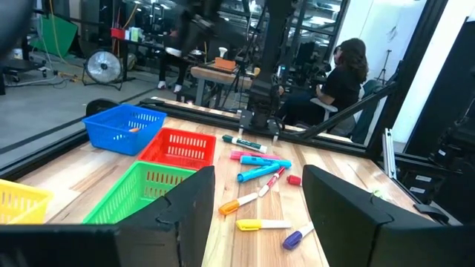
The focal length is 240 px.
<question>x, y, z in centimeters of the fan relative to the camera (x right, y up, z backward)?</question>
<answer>(-200.5, 103.5, -351.1)</answer>
